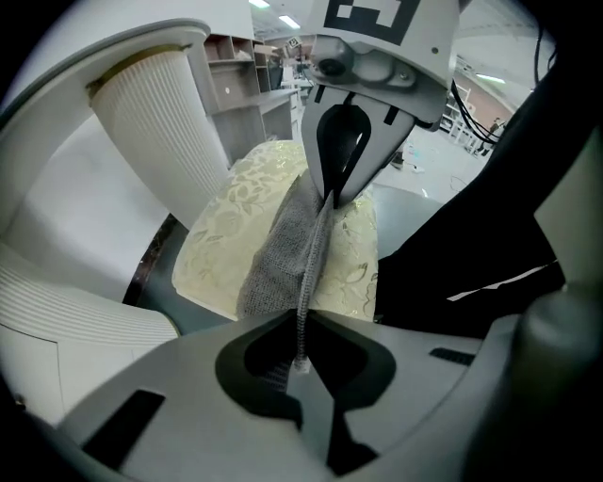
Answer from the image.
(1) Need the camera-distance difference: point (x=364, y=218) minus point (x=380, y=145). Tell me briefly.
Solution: Close to 0.08 meters.
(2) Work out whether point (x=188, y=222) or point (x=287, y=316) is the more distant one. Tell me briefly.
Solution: That's point (x=188, y=222).
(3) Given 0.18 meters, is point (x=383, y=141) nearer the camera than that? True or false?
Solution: True
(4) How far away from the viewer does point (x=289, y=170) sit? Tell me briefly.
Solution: It's about 0.22 meters away.
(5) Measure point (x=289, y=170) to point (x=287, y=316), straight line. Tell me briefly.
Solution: Roughly 0.21 meters.
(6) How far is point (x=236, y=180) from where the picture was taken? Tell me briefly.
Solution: Point (x=236, y=180) sits about 0.21 meters away.
